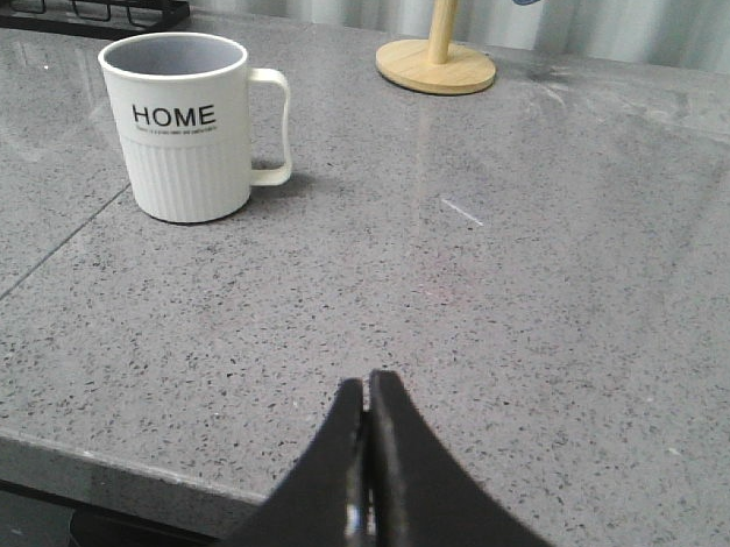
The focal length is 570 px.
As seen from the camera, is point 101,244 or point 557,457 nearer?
point 557,457

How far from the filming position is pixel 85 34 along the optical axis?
0.622 metres

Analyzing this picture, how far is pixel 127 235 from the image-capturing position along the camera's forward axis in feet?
1.144

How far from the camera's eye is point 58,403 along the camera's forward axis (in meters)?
0.251

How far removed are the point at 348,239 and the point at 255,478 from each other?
171 mm

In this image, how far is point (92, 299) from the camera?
11.92 inches

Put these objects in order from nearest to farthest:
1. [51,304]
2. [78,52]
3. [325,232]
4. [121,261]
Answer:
[51,304], [121,261], [325,232], [78,52]

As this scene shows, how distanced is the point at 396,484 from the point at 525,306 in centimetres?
26.1

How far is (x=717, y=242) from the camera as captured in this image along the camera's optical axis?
0.389 meters

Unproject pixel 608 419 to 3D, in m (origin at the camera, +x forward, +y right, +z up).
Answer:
(0.266, 0.111, -0.067)

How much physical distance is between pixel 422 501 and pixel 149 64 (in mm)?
354

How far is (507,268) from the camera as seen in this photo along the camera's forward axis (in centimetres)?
35.0

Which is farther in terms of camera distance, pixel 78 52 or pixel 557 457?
pixel 78 52

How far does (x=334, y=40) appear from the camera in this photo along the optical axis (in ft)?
2.222

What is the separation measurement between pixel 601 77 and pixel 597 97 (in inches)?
2.62

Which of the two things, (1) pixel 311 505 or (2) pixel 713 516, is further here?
(2) pixel 713 516

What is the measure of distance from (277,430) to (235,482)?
28 millimetres

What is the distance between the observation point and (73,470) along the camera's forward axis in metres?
0.238

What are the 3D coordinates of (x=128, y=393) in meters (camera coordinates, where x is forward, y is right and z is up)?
(0.257, -0.105, -0.054)

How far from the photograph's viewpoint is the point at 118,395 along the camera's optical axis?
25.6cm

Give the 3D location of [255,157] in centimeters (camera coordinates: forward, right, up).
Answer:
(43.7, -8.4, 8.9)

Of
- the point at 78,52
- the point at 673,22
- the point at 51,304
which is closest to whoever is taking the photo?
the point at 51,304

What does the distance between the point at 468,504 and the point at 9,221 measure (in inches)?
14.44
